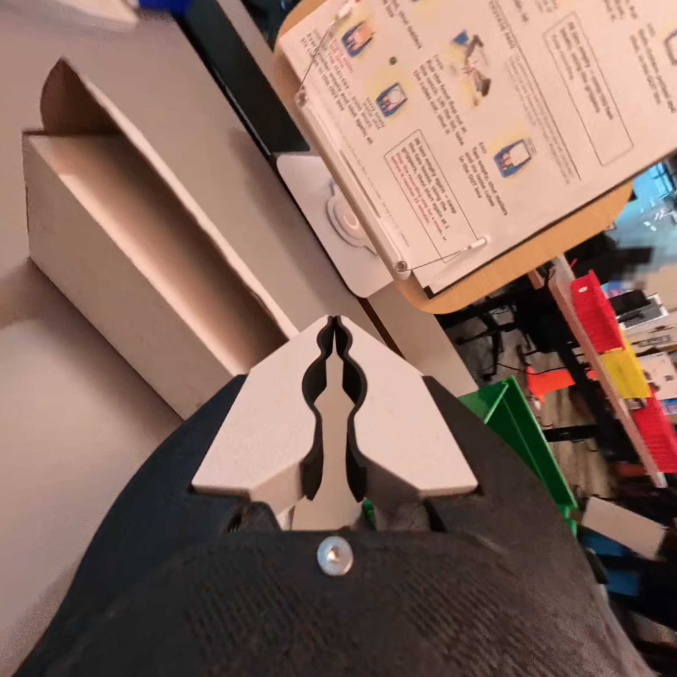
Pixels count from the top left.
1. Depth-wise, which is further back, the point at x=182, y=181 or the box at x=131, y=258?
point at x=182, y=181
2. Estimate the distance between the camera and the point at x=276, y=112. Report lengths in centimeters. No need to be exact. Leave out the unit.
45
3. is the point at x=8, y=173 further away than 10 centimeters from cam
yes
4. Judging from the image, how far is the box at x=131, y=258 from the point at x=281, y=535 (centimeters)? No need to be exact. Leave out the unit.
14
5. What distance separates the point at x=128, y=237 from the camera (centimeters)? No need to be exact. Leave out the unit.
14
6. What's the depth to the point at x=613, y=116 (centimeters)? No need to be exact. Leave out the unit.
28
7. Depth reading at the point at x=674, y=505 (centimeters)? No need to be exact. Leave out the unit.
254
